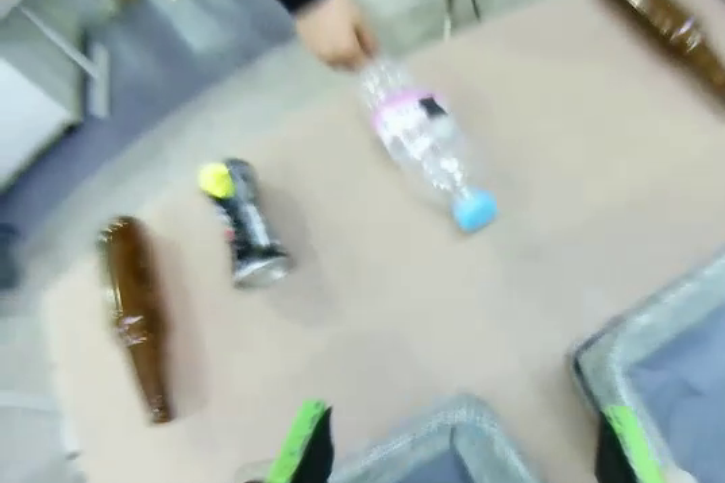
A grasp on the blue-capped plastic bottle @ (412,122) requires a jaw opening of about 6.0 cm.
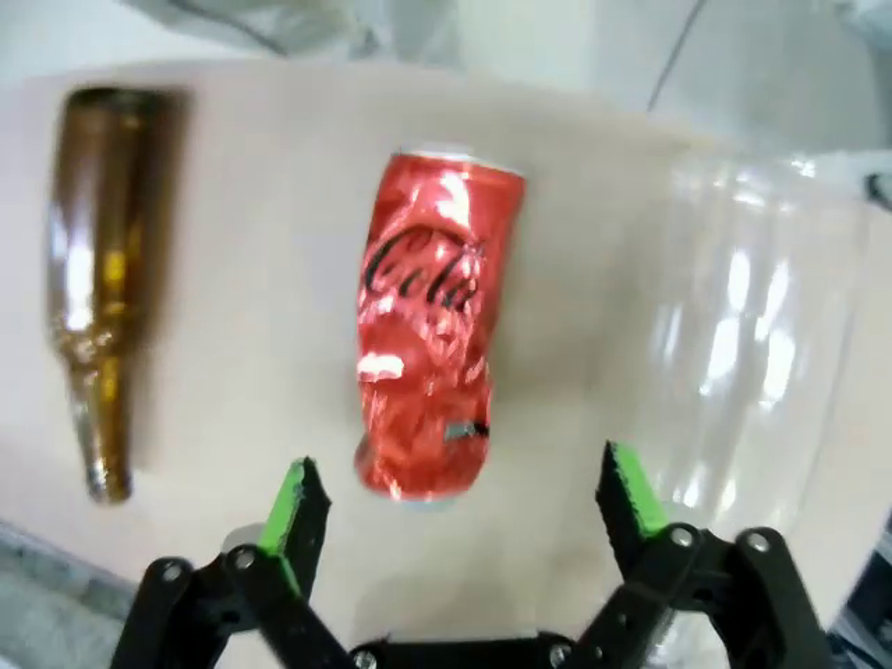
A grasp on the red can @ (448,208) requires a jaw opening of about 4.7 cm.
